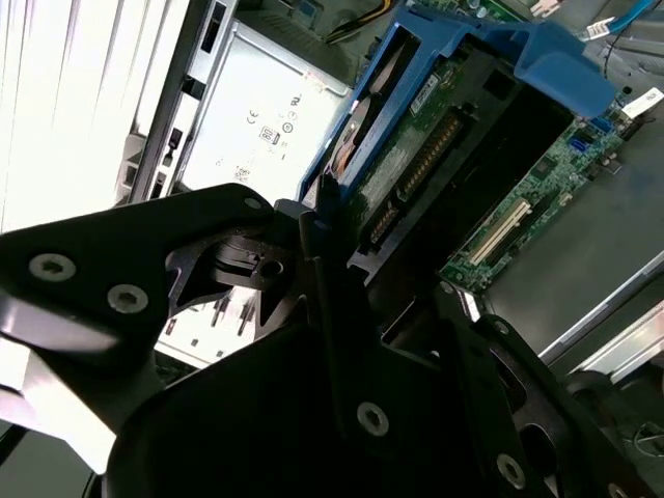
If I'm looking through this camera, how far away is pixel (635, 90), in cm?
36 cm.
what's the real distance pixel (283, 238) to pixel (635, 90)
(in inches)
They're about 16 in apart.
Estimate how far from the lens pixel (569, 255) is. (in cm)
It's roughly 38 cm from the lens.
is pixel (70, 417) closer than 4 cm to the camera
no
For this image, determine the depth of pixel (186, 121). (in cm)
Depth: 25 cm.
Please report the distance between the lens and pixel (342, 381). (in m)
Close to 0.07 m.
